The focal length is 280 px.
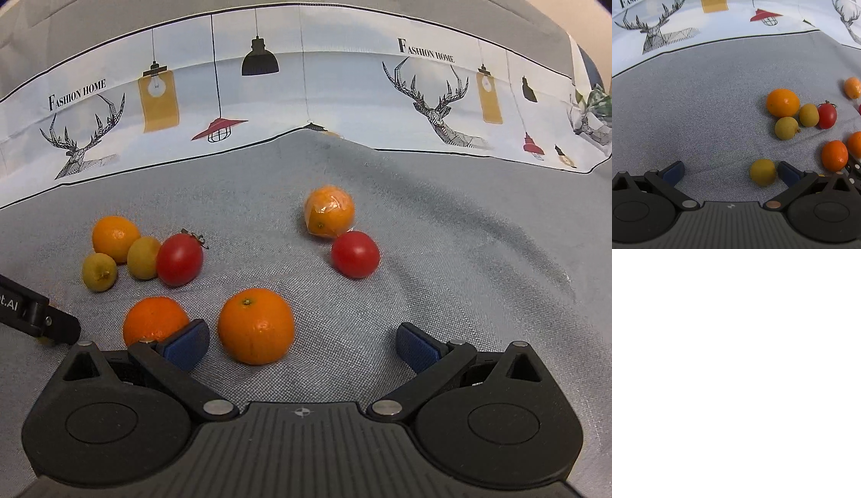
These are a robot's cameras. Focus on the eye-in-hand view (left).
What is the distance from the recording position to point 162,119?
1.214 feet

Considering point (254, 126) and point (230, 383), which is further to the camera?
point (254, 126)

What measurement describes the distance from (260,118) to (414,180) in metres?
0.26

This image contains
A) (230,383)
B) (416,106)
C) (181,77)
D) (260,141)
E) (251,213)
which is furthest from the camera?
(416,106)

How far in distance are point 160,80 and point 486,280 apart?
1.571ft

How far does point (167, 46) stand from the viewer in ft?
1.02

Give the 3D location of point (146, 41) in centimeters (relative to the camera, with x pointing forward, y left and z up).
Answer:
(29.7, 24.3, 33.3)

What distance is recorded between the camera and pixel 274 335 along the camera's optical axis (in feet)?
0.39

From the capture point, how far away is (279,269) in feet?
0.57

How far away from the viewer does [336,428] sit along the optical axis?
5.1 centimetres

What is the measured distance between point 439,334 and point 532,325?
7.0cm

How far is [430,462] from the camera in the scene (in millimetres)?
39

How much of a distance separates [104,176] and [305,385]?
333 mm

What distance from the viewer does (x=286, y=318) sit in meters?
0.12

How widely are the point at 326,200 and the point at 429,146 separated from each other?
0.845 feet

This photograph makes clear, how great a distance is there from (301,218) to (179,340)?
0.452ft

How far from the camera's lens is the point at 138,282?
0.16 m

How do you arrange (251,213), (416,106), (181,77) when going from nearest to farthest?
(251,213) → (181,77) → (416,106)

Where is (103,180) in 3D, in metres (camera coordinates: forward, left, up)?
(0.269, 0.235, 0.090)

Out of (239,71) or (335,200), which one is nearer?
(335,200)

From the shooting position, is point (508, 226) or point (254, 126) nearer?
point (508, 226)

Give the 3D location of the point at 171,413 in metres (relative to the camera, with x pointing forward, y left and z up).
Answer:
(0.051, 0.029, -0.034)

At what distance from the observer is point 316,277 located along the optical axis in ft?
0.55
